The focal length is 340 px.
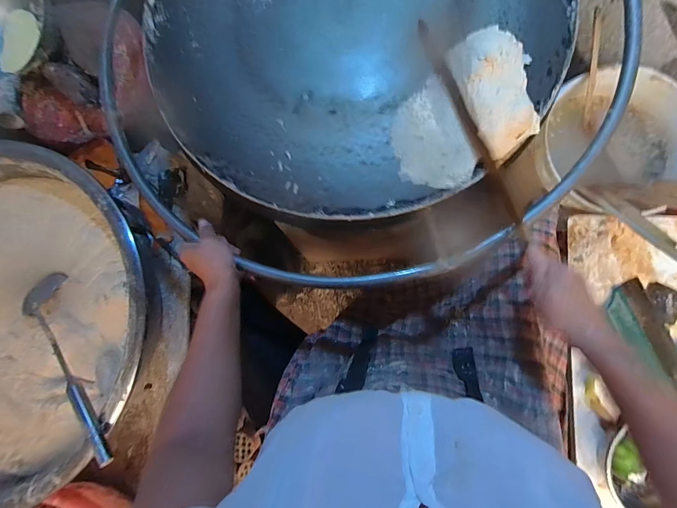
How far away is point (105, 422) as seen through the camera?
51.0cm

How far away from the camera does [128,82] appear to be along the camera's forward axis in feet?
2.298

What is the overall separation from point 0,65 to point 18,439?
73.4 cm

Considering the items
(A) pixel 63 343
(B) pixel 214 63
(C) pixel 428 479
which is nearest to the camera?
(C) pixel 428 479

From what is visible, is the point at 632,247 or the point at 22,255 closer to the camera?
the point at 632,247

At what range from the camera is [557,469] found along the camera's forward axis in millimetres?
250

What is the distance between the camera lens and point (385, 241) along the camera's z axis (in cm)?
129.3

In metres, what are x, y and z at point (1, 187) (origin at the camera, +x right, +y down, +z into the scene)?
(-0.689, -0.135, 0.684)

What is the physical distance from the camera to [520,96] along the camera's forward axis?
1.372ft

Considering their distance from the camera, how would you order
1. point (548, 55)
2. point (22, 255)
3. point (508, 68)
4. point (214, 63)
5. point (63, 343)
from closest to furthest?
point (508, 68) → point (548, 55) → point (214, 63) → point (63, 343) → point (22, 255)

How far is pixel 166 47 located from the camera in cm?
52.3

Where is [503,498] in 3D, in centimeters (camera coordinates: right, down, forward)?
(10.8, 16.0, 22.3)

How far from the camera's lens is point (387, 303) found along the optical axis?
72.8cm

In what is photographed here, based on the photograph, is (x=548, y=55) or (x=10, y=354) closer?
(x=548, y=55)

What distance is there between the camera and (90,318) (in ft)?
1.924

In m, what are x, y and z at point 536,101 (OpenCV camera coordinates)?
(0.275, -0.212, 0.468)

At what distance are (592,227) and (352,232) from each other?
0.801m

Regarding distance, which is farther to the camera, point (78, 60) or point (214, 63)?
point (78, 60)

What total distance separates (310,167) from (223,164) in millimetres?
131

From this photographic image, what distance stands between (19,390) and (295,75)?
70.9cm

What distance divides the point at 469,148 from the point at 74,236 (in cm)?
68.1

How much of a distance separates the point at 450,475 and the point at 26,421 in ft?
2.351

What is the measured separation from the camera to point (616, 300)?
585 millimetres
